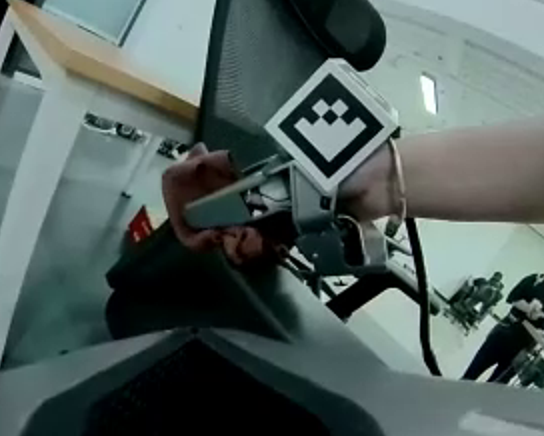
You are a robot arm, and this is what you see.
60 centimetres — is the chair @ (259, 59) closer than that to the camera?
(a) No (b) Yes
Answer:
b
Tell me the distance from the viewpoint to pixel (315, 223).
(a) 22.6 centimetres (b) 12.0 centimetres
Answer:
a
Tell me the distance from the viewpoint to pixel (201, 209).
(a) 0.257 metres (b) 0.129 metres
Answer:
a
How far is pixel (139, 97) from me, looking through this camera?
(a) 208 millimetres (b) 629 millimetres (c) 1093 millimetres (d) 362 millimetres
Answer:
d
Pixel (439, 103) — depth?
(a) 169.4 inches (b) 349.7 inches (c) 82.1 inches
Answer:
a
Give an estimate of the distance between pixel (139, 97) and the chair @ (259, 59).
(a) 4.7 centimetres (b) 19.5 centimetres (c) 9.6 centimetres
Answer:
b
